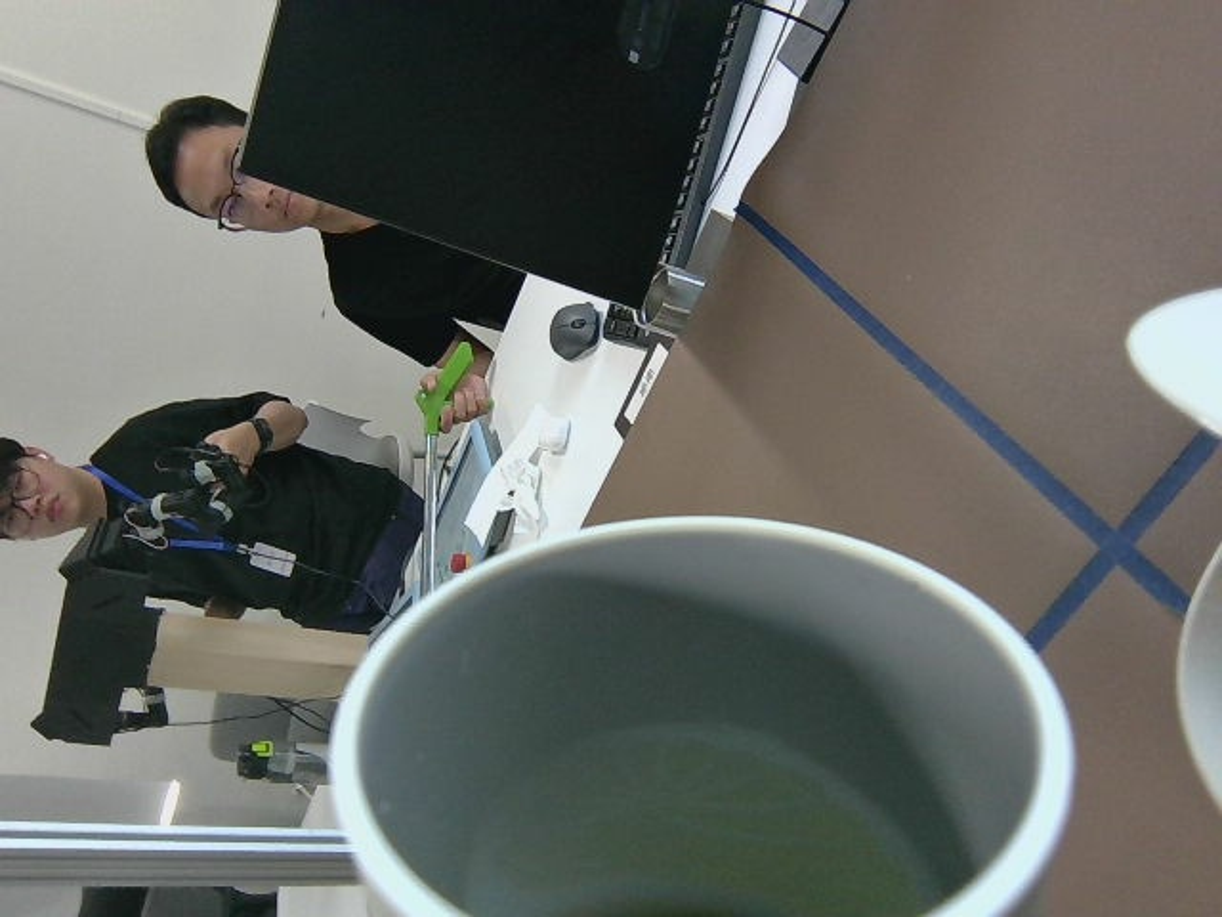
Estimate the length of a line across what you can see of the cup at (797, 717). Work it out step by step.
Physical size: about 8.7 cm
Opposite edges: (338, 717), (1066, 717)
Size in the image = 1066 - 338 = 728 px
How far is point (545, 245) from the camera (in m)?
0.671
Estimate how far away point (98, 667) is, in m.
1.498
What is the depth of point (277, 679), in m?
1.622
